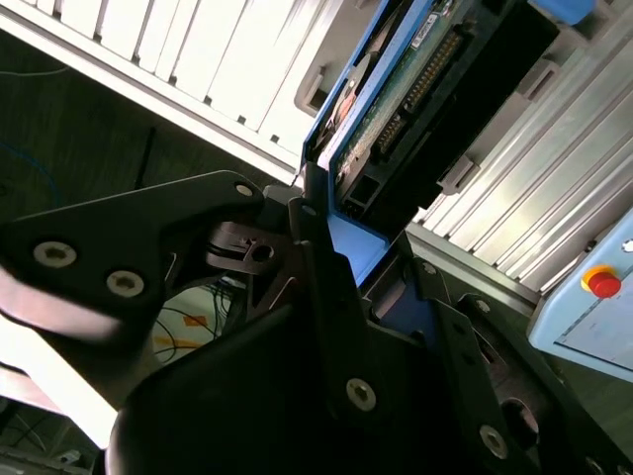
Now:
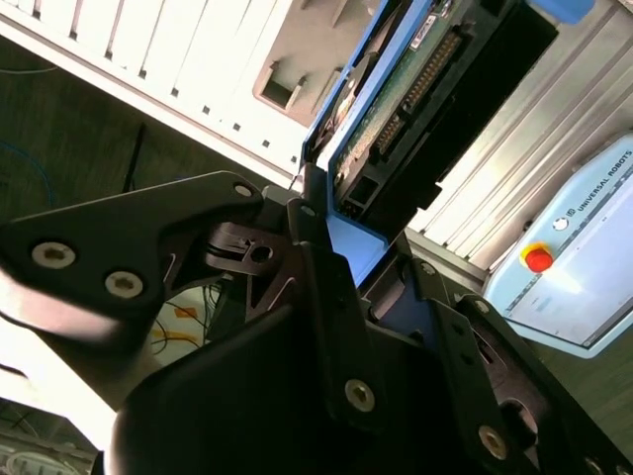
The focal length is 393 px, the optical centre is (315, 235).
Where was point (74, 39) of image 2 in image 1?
[98, 42]
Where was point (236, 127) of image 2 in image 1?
[274, 138]
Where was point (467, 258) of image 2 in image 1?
[518, 279]
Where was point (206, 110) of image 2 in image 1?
[241, 120]
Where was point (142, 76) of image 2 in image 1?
[172, 83]
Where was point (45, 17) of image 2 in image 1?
[67, 18]
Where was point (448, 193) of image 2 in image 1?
[503, 210]
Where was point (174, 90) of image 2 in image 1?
[207, 98]
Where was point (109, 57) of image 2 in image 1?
[136, 62]
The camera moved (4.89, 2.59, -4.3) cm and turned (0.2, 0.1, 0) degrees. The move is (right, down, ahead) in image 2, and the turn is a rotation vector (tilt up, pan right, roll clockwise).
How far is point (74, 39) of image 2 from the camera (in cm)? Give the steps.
Match in image 1: (98, 42)
Lens distortion: small
With the camera's turn undone = (98, 42) rotated by (-0.2, -0.1, 0) degrees = (97, 44)
Disparity in x = 97 - 74 = 23 px
Pixels from centre = 97 - 315 = -218 px
Depth = (focal length · move right - pixels from centre · move ahead) / disparity = (393 · 4.89 - (-218) · (-4.3)) / 23 = (1921.77 - 937.4) / 23 = 984.37 / 23 = 42.8 cm
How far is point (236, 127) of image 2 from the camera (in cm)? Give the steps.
Match in image 1: (274, 138)
Lens distortion: small
With the camera's turn undone = (274, 138) rotated by (-0.2, -0.1, 0) degrees = (273, 139)
Disparity in x = 273 - 236 = 37 px
Pixels from centre = 273 - 315 = -42 px
Depth = (focal length · move right - pixels from centre · move ahead) / disparity = (393 · 4.89 - (-42) · (-4.3)) / 37 = (1921.77 - 180.6) / 37 = 1741.17 / 37 = 47.1 cm
